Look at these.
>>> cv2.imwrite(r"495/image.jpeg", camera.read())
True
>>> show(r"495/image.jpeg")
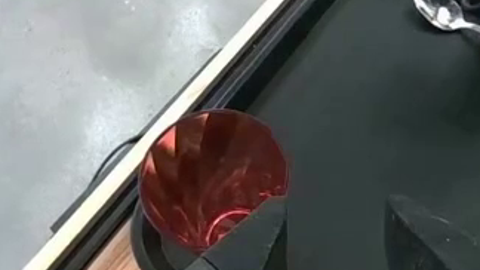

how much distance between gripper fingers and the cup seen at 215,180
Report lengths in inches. 10.0 inches
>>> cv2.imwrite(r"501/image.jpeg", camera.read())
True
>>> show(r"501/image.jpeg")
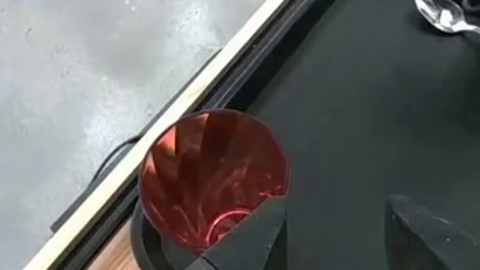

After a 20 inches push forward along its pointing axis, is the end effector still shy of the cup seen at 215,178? No
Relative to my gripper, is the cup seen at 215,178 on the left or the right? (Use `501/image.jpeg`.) Left
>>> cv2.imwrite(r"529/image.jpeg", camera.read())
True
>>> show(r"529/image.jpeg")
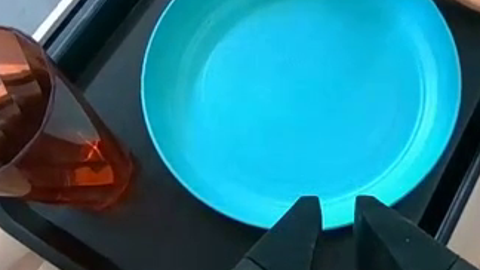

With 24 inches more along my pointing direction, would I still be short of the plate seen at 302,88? No
